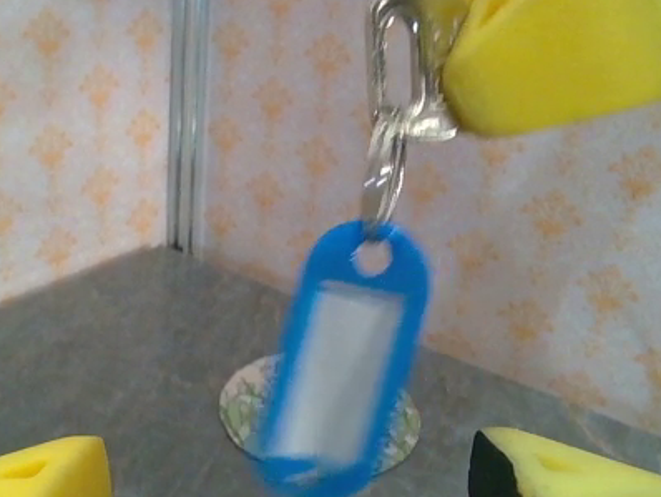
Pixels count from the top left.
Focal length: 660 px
**Question:** Would you say the keys at 425,120 sits to the left of the gripper? Return JSON.
**Answer:** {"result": false}

**Question:** In the photo, compared with the blue tag at 336,364, is the keys at 425,120 down or up? Return JSON.
**Answer:** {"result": "up"}

